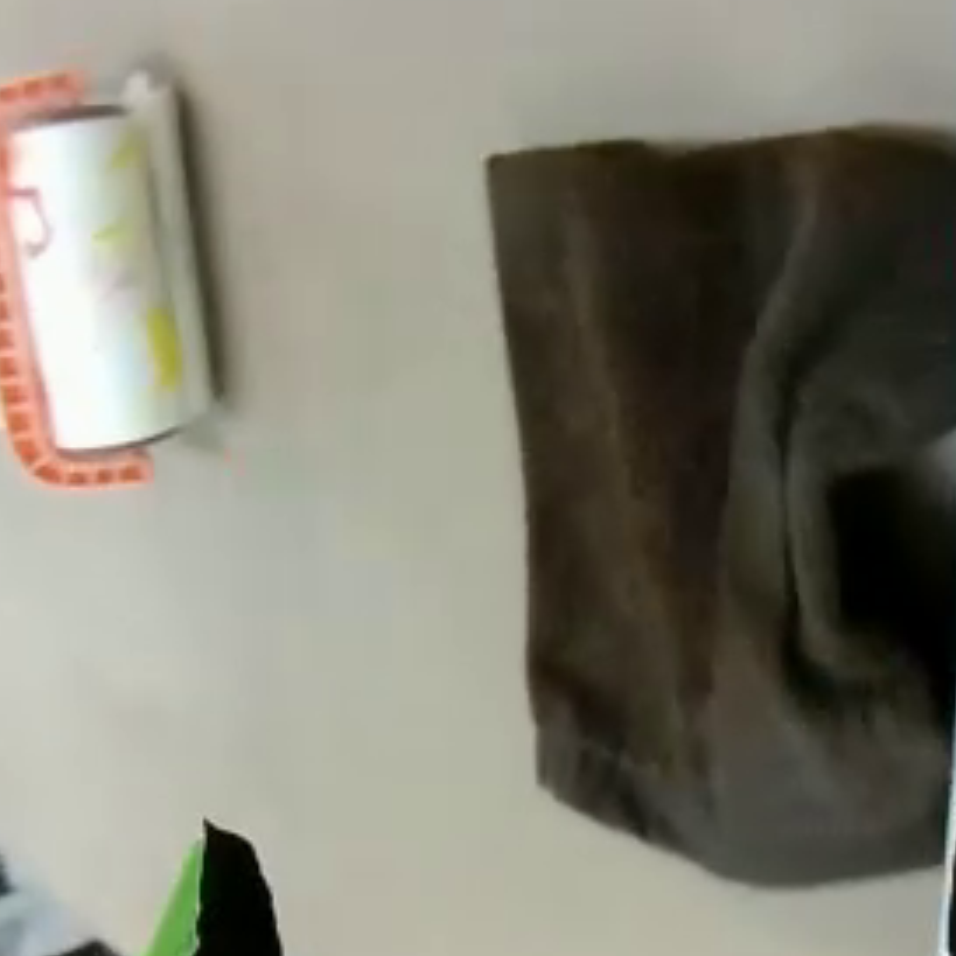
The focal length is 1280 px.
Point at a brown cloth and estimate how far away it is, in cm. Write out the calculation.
Pixel: (737, 316)
Endpoints: (726, 144), (767, 882)
Span in pixels = √((767 − 726)² + (882 − 144)²) = 739 px
Real span ≈ 15.9 cm
Depth = focal length × real span ÷ span in pixels = 1280 × 15.9 ÷ 739 = 27.5 cm
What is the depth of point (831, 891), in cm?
29.2
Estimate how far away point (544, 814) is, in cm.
35.9
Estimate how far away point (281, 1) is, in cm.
34.9
